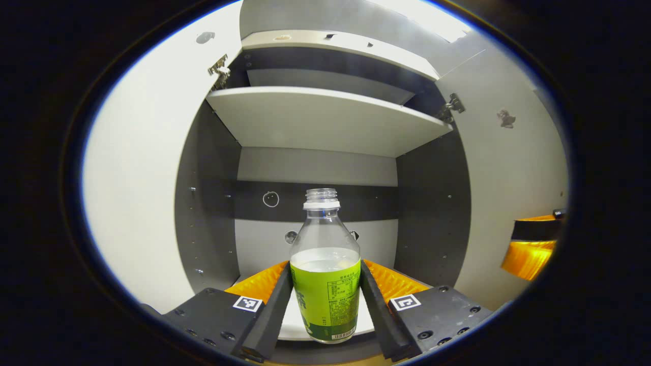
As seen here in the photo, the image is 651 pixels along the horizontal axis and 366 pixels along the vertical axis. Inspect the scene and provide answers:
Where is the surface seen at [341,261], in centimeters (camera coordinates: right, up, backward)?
(1.2, -6.3, -10.6)

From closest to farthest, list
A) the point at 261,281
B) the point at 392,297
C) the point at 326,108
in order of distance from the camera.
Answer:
the point at 392,297 → the point at 261,281 → the point at 326,108

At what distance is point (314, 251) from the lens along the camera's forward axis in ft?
0.36

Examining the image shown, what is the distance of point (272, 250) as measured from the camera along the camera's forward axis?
41.1 cm

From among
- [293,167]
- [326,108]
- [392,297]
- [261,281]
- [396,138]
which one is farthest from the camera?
[293,167]

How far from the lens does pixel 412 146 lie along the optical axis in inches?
15.70

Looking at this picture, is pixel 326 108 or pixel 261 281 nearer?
pixel 261 281

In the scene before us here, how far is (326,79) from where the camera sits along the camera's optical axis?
34.1cm

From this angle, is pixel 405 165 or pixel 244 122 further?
pixel 405 165

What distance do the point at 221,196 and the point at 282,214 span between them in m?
0.18

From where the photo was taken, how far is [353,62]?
26.9cm

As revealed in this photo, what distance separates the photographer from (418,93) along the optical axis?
344 millimetres

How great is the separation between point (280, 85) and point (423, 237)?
61.2 centimetres

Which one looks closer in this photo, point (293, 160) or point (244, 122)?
point (244, 122)

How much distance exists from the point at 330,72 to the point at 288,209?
0.42 m

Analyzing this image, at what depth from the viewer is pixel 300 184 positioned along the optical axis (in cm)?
44.6

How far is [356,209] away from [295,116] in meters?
0.33

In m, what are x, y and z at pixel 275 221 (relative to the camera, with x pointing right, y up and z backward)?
(-0.137, -0.115, -0.422)

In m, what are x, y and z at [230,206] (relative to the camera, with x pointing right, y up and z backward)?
(-0.244, -0.063, -0.365)

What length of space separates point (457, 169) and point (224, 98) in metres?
0.47

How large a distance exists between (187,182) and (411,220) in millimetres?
532

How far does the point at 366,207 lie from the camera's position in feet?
1.55

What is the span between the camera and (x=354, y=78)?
32.8 centimetres
